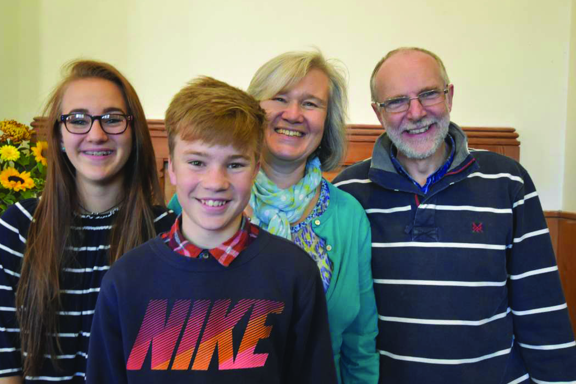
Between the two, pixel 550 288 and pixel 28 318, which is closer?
pixel 28 318

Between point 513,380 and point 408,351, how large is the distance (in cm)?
31

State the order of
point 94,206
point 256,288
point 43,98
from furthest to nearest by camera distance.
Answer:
point 43,98 → point 94,206 → point 256,288

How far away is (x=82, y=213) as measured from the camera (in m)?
1.26

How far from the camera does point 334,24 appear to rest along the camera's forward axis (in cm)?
287

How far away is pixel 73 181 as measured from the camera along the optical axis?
1290 mm

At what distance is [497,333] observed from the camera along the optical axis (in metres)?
1.40

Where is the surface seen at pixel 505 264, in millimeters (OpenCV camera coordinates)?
(582, 193, 1426)

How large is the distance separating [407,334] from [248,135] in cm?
71

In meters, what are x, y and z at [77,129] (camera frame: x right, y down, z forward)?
(-0.50, -0.15, 1.21)

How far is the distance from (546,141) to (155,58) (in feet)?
7.26

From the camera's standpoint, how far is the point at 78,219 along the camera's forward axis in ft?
4.09

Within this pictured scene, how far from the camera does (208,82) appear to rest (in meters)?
1.09

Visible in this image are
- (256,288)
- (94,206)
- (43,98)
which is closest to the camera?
(256,288)

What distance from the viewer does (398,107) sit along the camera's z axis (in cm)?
148

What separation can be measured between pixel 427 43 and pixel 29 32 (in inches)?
85.6

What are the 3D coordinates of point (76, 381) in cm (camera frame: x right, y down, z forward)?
(-49, 43, 119)

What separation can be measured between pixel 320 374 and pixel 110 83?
0.83m

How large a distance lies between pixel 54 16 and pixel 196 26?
0.77 metres

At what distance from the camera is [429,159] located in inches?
58.2

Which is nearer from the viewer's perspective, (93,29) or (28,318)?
(28,318)

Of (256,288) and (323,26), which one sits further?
(323,26)

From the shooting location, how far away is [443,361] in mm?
1359
